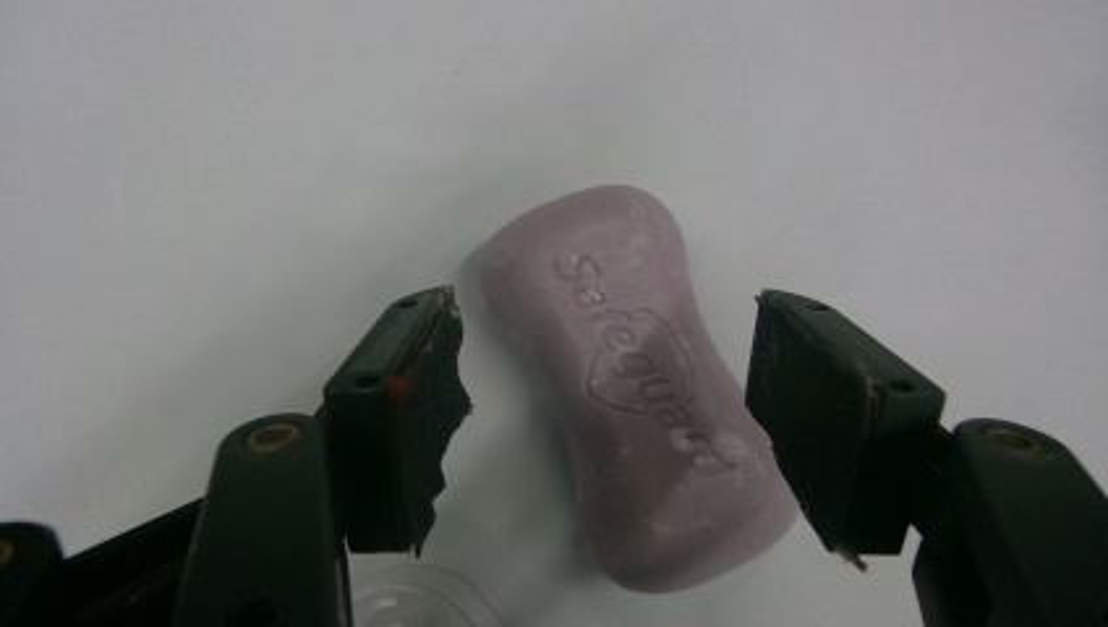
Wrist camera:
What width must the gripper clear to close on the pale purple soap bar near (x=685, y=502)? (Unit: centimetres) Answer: It's about 3.7 cm across.
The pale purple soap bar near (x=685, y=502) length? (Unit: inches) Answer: Around 3.5 in long.
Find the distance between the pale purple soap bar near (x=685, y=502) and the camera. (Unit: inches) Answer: About 4.5 in from the camera.
